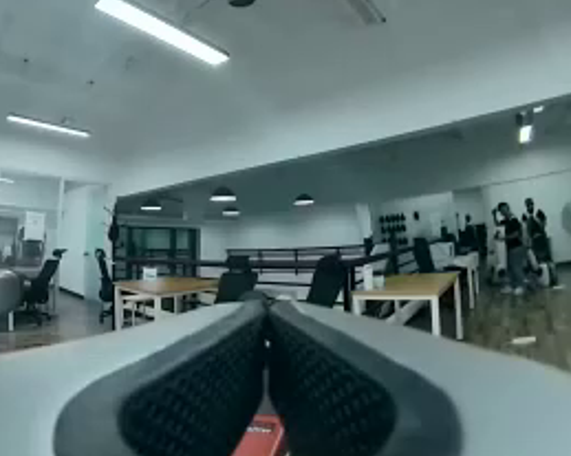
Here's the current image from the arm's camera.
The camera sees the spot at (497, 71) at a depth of 7.3 feet.
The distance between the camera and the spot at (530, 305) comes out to 12.9 feet.
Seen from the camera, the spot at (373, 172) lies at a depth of 18.2 feet.
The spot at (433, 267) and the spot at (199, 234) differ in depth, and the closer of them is the spot at (433, 267).
